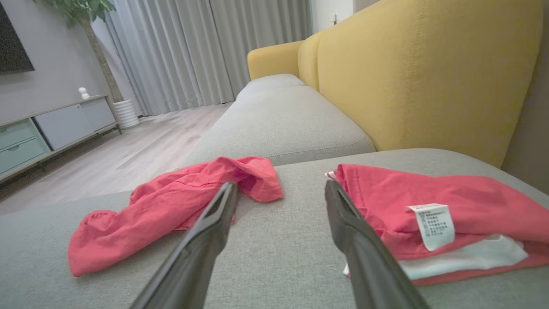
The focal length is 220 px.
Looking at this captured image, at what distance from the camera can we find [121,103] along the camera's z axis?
2913 mm

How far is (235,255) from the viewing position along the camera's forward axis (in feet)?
0.726

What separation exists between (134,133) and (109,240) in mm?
2952

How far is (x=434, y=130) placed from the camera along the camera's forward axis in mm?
494

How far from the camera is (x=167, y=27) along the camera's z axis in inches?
130.46

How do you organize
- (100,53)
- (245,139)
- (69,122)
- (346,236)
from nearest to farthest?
(346,236) < (245,139) < (69,122) < (100,53)

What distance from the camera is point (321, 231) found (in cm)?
23.5

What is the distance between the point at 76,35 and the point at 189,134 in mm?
2066

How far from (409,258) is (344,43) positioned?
872 millimetres

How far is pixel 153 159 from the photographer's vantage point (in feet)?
5.590

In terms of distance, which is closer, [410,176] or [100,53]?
[410,176]

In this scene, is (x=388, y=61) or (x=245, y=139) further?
(x=245, y=139)

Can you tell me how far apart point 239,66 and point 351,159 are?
11.399 feet

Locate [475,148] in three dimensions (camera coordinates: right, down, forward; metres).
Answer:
(0.487, -0.015, 0.507)

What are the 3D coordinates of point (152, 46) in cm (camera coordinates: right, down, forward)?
(-186.1, -164.5, 339.1)

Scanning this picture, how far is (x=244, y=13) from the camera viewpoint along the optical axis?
3248 millimetres

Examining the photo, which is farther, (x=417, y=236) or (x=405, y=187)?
(x=405, y=187)

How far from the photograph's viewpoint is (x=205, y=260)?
6.9 centimetres

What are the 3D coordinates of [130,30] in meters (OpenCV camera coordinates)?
(-2.138, -1.842, 3.307)

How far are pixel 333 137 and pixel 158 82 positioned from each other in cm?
382.8

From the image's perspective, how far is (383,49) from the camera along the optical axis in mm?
535

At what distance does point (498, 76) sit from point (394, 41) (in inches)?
9.01

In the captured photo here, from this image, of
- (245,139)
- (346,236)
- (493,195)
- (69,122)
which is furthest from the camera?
(69,122)
